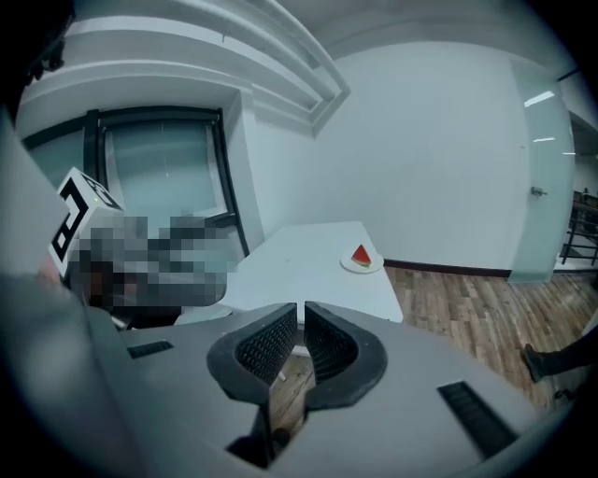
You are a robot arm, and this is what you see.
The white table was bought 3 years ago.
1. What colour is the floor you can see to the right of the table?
The floor is brown.
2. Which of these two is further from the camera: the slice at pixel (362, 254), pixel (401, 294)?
pixel (401, 294)
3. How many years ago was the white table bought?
The white table was bought 3 years ago.
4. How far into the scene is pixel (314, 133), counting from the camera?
5 ft
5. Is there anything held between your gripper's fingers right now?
No, the gripper's fingers aren't holding anything.
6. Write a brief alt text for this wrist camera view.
Robot gripper facing a white table in an office
